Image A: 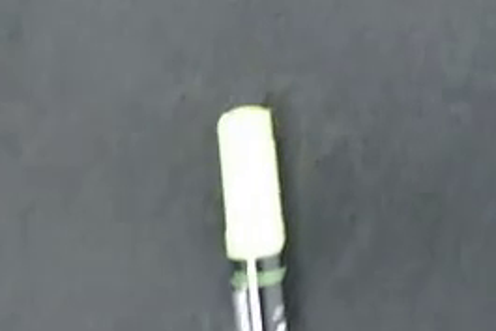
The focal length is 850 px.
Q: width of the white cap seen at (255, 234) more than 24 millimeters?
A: No
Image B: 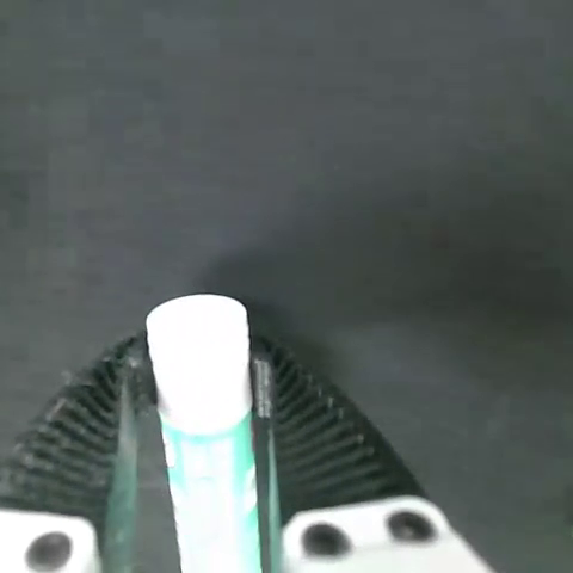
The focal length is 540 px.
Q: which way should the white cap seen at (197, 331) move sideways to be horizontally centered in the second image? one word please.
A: Right
